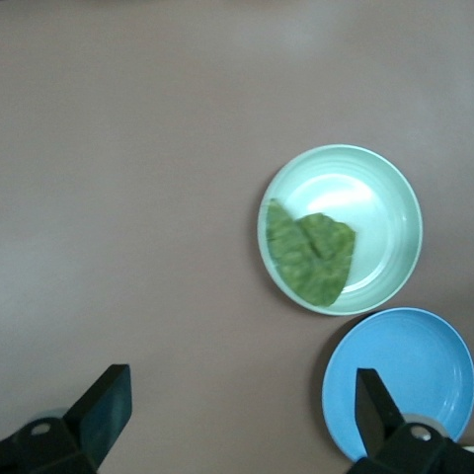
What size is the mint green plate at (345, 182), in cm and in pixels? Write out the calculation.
Real span ~ 20.7 cm
Edges: (339, 144), (339, 314)
Span in the image = 314 - 144 = 170 px
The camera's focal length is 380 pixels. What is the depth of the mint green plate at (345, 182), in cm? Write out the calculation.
Depth = focal length * real span / span in the image = 380 * 20.7 / 170 = 46.3 cm
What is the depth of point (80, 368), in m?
0.43
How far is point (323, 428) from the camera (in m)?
0.48
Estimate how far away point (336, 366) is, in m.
0.47
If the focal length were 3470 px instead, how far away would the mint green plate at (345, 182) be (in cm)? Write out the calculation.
Depth = focal length * real span / span in the image = 3470 * 20.7 / 170 = 422.5 cm
